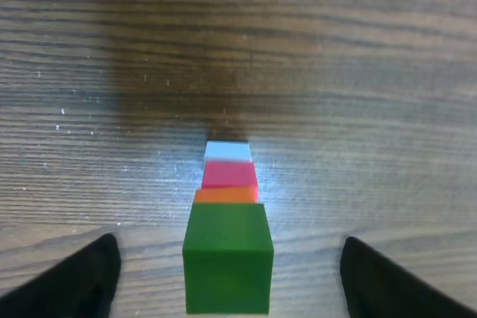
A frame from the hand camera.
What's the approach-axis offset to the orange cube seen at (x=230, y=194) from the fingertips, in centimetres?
Estimated 2.6 cm.
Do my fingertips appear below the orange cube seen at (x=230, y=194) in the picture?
Yes.
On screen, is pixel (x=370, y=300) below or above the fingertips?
Pixel (x=370, y=300) appears below the fingertips in the shot.
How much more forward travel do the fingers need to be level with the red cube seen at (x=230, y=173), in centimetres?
Looks like 4.7 cm.
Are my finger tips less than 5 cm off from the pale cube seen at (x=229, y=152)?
no
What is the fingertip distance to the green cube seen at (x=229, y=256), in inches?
approx 0.6 in
